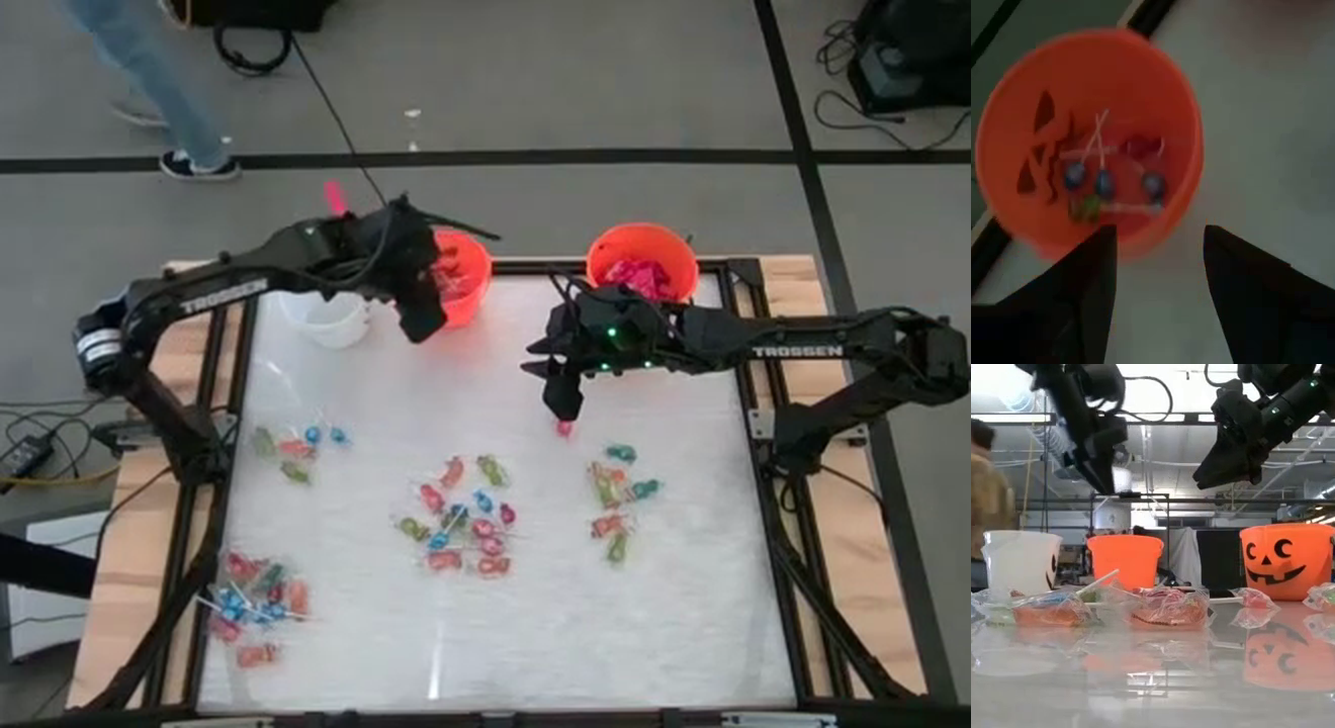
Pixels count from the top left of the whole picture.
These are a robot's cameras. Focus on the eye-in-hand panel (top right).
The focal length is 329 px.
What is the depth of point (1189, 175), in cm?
18.2
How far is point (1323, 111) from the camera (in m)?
0.291
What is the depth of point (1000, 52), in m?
1.402
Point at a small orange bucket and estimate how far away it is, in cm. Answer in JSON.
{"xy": [1088, 131], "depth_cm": 30.6}
